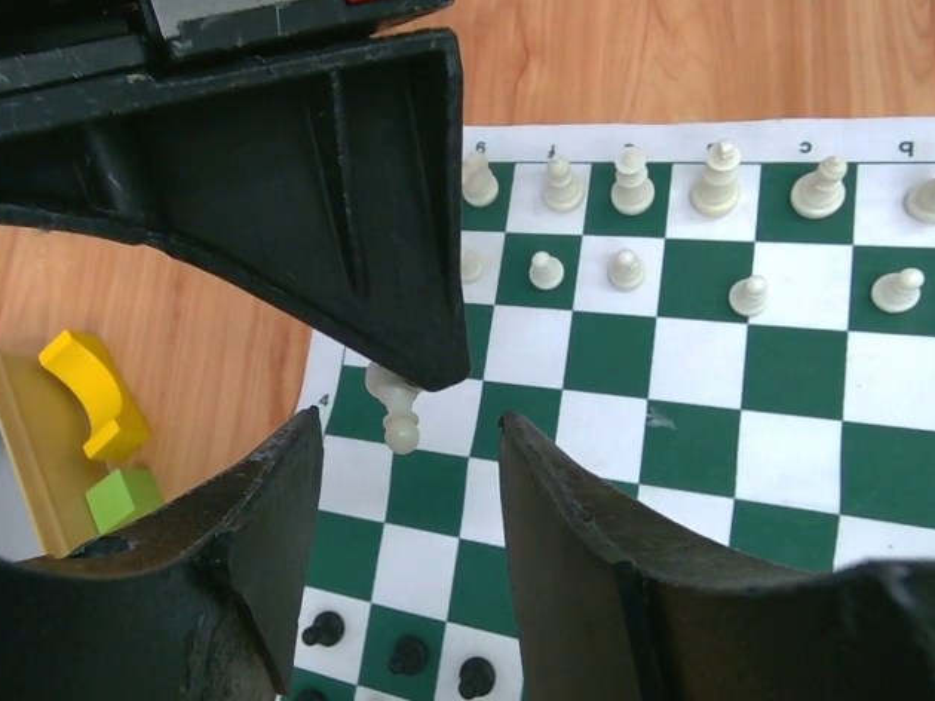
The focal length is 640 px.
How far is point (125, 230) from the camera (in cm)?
10.7
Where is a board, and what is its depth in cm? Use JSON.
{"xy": [814, 426], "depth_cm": 25.6}
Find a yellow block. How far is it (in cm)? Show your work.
Pixel: (74, 358)
Opposite edges: (62, 332), (125, 459)
Apparent span = sqrt((125 - 62)^2 + (459 - 332)^2) = 142 px
Real span: about 8.1 cm
Depth = focal length * real span / apparent span = 640 * 8.1 / 142 = 36.5 cm
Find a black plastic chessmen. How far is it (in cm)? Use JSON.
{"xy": [324, 633], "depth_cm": 29.9}
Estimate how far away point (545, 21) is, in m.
0.334
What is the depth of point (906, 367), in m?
0.250
